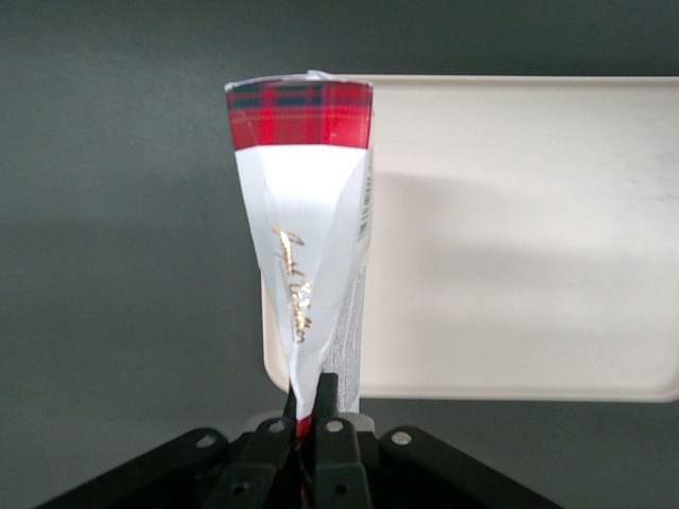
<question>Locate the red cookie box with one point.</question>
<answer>[306, 233]</answer>
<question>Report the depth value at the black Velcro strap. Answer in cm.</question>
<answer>Can't see any black Velcro strap</answer>
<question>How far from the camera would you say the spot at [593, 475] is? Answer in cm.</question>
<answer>38.4cm</answer>
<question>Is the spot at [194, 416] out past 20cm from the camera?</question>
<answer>Yep</answer>
